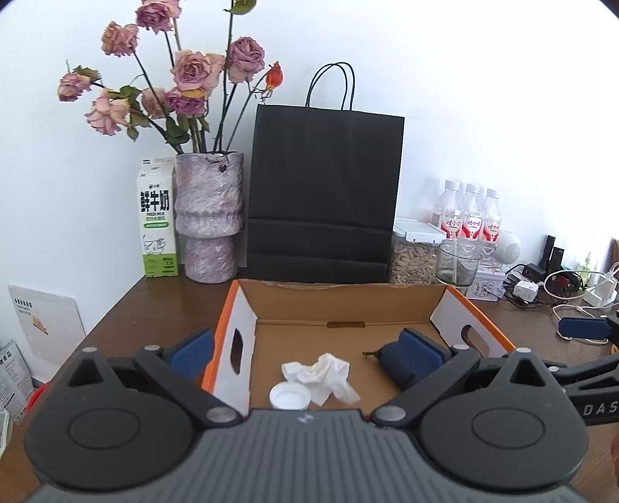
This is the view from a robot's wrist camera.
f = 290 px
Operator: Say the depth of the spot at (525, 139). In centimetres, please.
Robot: 54.3 centimetres
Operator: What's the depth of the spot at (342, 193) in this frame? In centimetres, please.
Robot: 47.8 centimetres
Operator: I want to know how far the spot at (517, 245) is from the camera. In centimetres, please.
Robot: 57.0 centimetres
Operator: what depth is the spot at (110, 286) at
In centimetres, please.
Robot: 64.5 centimetres
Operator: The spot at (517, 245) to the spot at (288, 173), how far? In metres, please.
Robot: 0.563 metres
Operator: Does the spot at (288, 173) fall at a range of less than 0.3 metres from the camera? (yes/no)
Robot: no
